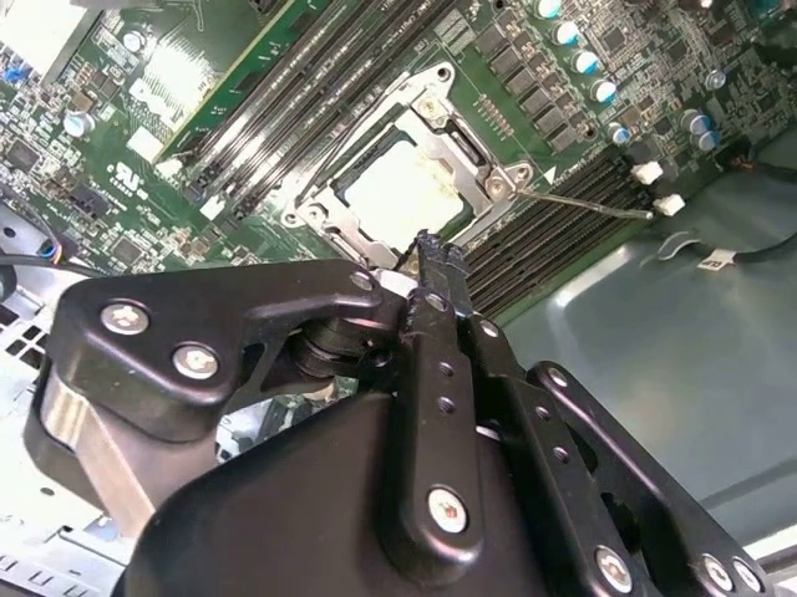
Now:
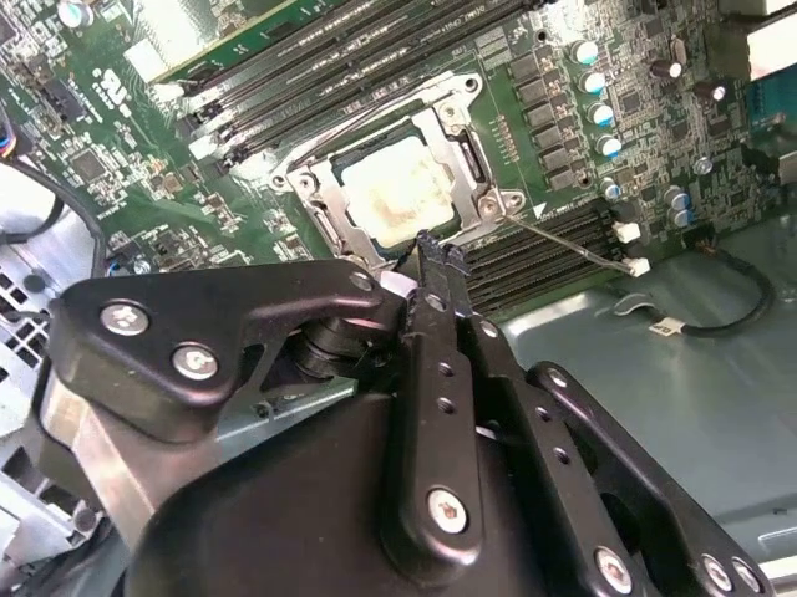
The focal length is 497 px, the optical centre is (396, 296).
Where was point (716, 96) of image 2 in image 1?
[705, 4]
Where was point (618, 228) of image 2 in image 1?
[637, 171]
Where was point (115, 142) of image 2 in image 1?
[142, 224]
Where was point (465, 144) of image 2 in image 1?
[454, 133]
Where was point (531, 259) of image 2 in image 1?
[556, 227]
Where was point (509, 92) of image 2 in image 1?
[484, 69]
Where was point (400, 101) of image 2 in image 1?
[380, 111]
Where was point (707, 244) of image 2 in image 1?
[744, 160]
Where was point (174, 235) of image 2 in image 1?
hidden
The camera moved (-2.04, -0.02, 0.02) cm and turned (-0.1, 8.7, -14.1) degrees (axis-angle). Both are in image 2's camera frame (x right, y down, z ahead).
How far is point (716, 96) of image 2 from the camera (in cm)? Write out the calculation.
In image 1: (705, 4)
Lens distortion: small
With the camera's turn undone = (705, 4) rotated by (0.1, -8.7, 14.1) degrees = (664, 96)
Parallax in x = 664 - 716 = -52 px
Pixels from centre = 664 - 396 = 268 px
Depth = (focal length * move right - pixels from centre * move ahead) / parallax = (497 * (-2.04) - 268 * 0.02) / (-52) = (-1013.88 - 5.36) / (-52) = -1019.24 / (-52) = 19.6 cm
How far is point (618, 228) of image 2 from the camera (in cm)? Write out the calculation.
In image 1: (637, 171)
Lens distortion: small
With the camera's turn undone = (637, 171) rotated by (0.1, -8.7, 14.1) degrees = (572, 228)
Parallax in x = 572 - 618 = -46 px
Pixels from centre = 572 - 396 = 176 px
Depth = (focal length * move right - pixels from centre * move ahead) / parallax = (497 * (-2.04) - 176 * 0.02) / (-46) = (-1013.88 - 3.52) / (-46) = -1017.4 / (-46) = 22.1 cm
